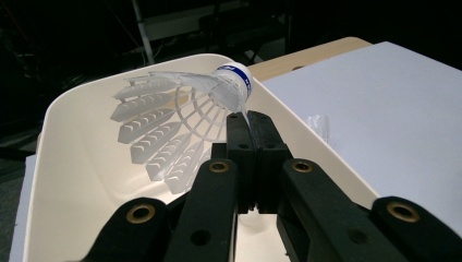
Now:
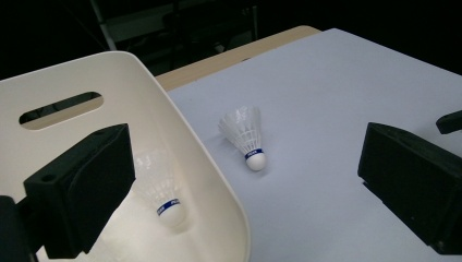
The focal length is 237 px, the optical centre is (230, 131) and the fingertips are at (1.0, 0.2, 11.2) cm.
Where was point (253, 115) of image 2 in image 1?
[324, 123]
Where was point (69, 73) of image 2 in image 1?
[173, 70]
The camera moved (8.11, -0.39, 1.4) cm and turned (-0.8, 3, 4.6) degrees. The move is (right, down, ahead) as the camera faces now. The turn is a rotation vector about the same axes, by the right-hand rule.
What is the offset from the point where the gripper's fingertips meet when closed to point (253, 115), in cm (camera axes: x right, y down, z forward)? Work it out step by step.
Match in image 1: (324, 123)
Lens distortion: small
Corrected for the turn = (324, 123) rotated by (0.8, -3, -4.6) degrees = (309, 113)
Parallax in x = 309 - 253 = 56 px
Pixels from centre = 309 - 230 = 79 px
Depth = (focal length * move right - pixels from centre * move ahead) / parallax = (237 * 8.11 - 79 * 1.4) / 56 = (1922.07 - 110.6) / 56 = 1811.47 / 56 = 32.3 cm
Right of the camera = (x - centre x) * depth / focal length = (253 - 230) * 32.3 / 237 = 3.1 cm
Down from the camera = (y - centre y) * depth / focal length = (115 - 131) * 32.3 / 237 = -2.2 cm
Offset = (right, down, depth) - fingertips = (3.1, -2.2, 32.3) - (1.0, 0.2, 11.2) = (2.1, -2.4, 21.1) cm
If I closed now, would that point be between the fingertips? no
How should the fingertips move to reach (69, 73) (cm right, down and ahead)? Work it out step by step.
Match in image 1: (173, 70)
Lens distortion: small
Corrected for the turn = (173, 70) rotated by (0.8, -3, -4.6) degrees = (155, 71)
Parallax in x = 155 - 69 = 86 px
Pixels from centre = 155 - 230 = -75 px
Depth = (focal length * move right - pixels from centre * move ahead) / parallax = (237 * 8.11 - (-75) * 1.4) / 86 = (1922.07 - (-105)) / 86 = 2027.07 / 86 = 23.6 cm
Right of the camera: about -16.3 cm
Down from the camera: about -5.7 cm
Offset = (right, down, depth) - fingertips = (-16.3, -5.7, 23.6) - (1.0, 0.2, 11.2) = (-17.3, -5.9, 12.4) cm
If I closed now, would that point be between the fingertips? no
